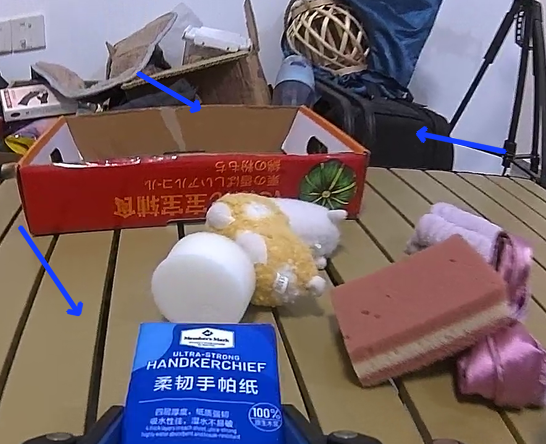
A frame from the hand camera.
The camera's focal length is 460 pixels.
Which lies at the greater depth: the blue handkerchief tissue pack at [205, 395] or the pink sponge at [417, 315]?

pink sponge

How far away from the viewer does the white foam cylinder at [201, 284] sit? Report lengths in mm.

271

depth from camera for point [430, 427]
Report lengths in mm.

230

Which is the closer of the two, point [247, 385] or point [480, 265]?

point [247, 385]

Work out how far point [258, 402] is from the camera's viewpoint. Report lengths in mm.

137

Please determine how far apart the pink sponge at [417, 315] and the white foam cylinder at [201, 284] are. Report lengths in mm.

128

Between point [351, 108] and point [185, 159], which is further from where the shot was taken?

point [351, 108]

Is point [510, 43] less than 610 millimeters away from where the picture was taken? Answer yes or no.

No.

